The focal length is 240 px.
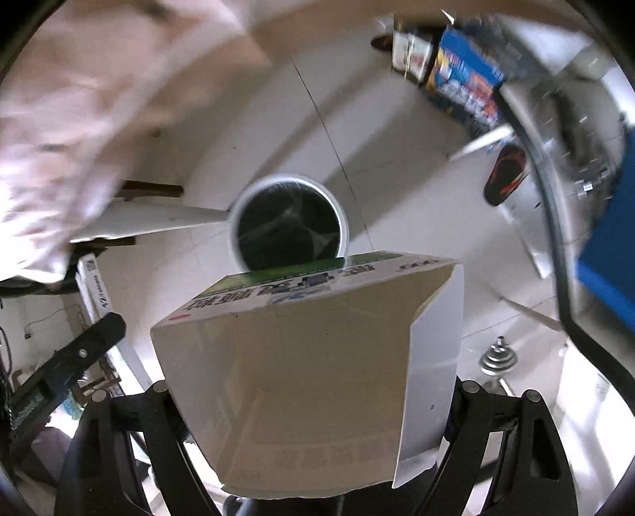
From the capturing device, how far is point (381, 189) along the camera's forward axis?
642 mm

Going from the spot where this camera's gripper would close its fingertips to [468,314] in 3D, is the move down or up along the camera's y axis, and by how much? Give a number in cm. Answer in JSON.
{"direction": "down", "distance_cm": 10.4}

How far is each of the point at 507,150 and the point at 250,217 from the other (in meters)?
0.76

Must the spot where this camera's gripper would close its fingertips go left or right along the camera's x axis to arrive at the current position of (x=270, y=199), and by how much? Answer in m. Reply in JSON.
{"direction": "left", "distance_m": 0.099}

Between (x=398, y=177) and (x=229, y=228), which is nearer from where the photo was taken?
(x=229, y=228)

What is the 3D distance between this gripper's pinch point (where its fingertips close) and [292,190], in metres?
0.41

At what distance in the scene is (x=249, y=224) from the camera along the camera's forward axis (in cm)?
51.0

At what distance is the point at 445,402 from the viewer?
0.06m

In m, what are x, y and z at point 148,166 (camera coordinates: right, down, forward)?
(-0.722, -0.439, 0.810)

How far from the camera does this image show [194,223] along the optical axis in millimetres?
573

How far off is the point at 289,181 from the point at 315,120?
343mm

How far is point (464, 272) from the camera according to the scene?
625 millimetres

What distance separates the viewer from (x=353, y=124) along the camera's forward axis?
62.4 cm

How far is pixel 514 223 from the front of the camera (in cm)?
55.2

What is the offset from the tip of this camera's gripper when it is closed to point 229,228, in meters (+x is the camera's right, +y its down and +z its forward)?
(-0.176, -0.117, 0.345)

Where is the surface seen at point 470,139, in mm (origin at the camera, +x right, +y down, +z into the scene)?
(460, -383, 546)

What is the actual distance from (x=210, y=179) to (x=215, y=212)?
0.595 ft

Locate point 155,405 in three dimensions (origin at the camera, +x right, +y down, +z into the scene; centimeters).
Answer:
(-5.6, 4.8, 6.2)

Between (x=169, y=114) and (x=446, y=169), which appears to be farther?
(x=169, y=114)

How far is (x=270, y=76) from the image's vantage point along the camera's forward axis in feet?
2.10

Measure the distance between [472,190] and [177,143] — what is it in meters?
1.04

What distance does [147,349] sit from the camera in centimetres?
98.0

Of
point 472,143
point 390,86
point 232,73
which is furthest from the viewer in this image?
point 232,73

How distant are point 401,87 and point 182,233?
90.0 centimetres

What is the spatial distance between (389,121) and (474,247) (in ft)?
1.45

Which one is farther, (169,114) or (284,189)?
(169,114)

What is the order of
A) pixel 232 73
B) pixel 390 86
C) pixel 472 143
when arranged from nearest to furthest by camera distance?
1. pixel 472 143
2. pixel 390 86
3. pixel 232 73
